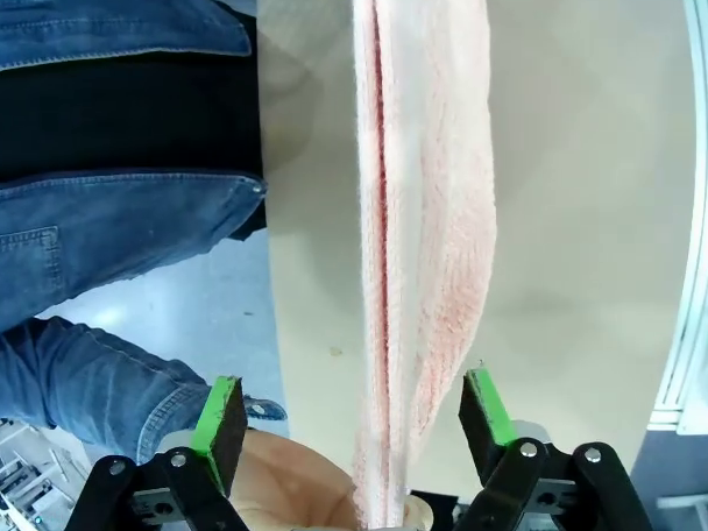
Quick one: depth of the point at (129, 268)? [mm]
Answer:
446 mm
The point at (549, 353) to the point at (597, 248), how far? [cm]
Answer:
15.7 cm
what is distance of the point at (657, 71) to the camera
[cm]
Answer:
38.3 cm
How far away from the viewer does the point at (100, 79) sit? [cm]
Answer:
33.7 cm
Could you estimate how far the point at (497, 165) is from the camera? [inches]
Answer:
19.3 in
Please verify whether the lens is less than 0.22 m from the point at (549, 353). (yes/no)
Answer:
no
